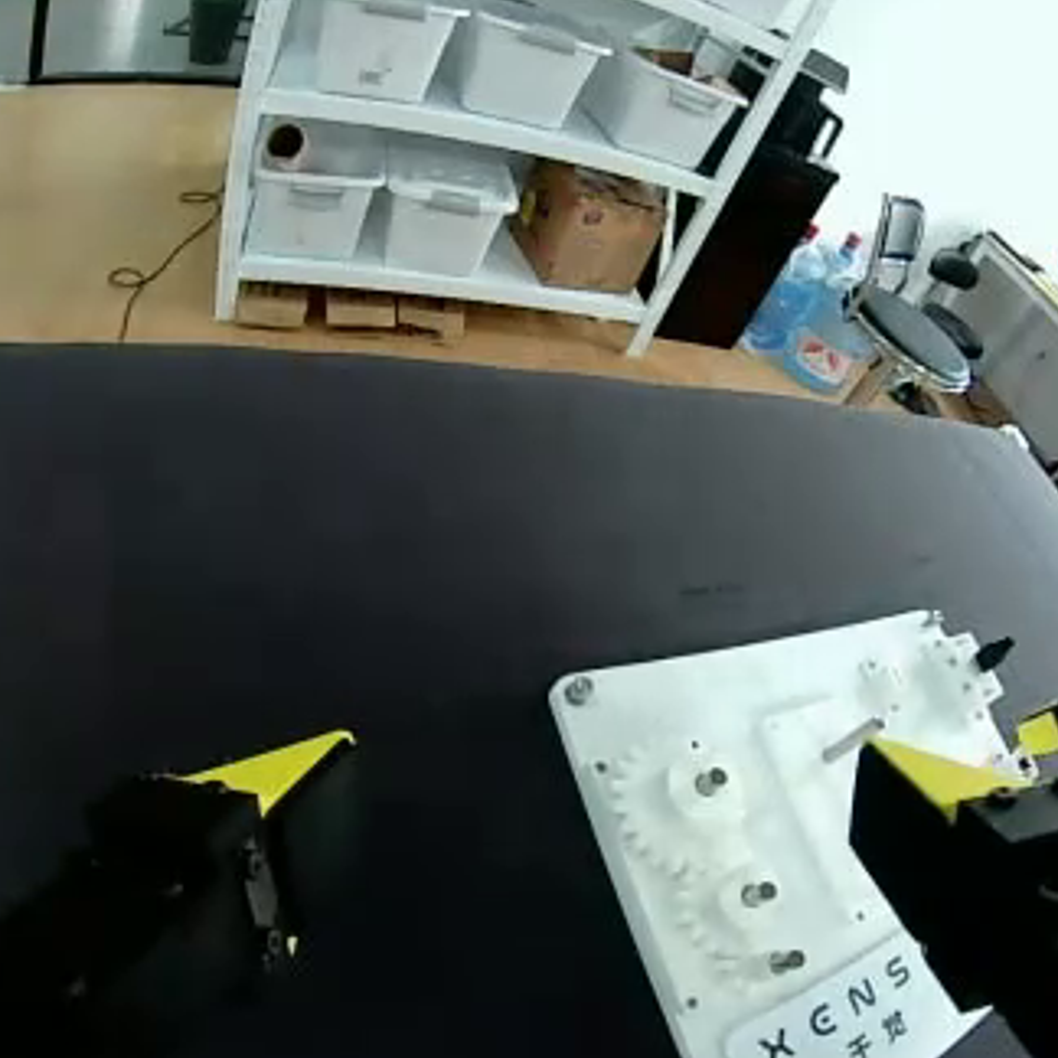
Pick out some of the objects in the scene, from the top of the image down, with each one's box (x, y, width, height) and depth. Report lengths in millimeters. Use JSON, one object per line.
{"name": "white plastic bin", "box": [457, 3, 154, 124], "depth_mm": 1158}
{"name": "white storage shelf", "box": [261, 42, 451, 154], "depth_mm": 1012}
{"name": "white plastic bin", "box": [585, 49, 163, 118], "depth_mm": 1307}
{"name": "white plastic bin", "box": [248, 124, 137, 134], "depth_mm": 1230}
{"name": "white plastic bin", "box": [385, 144, 134, 130], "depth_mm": 1334}
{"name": "cardboard box", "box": [513, 160, 156, 134], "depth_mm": 1521}
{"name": "white storage shelf", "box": [242, 202, 405, 121], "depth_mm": 1553}
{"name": "cardboard box", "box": [235, 284, 75, 46], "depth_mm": 1317}
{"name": "cardboard box", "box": [323, 287, 72, 43], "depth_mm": 1425}
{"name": "cardboard box", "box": [395, 297, 72, 46], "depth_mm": 1513}

